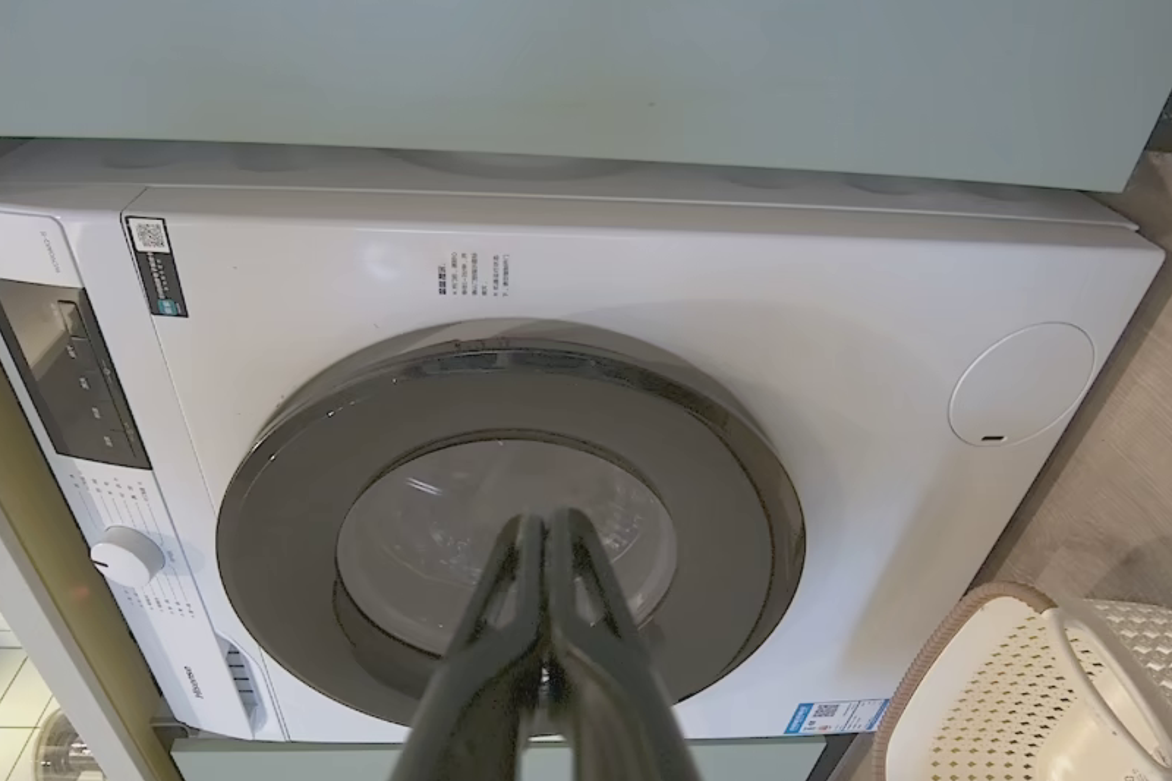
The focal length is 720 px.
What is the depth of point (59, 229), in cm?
45.2
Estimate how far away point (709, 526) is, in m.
0.579
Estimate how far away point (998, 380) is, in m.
0.549
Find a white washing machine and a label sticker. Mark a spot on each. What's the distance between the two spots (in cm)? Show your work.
White washing machine: pixel (350, 348), depth: about 49.3 cm
Label sticker: pixel (150, 238), depth: about 44.4 cm
Offset across the image: about 13.1 cm
Depth offset = 49.3 - 44.4 = 4.9 cm
Distance = sqrt(offset across the image^2 + depth offset^2) = sqrt(13.1^2 + 4.9^2) = 14.0 cm
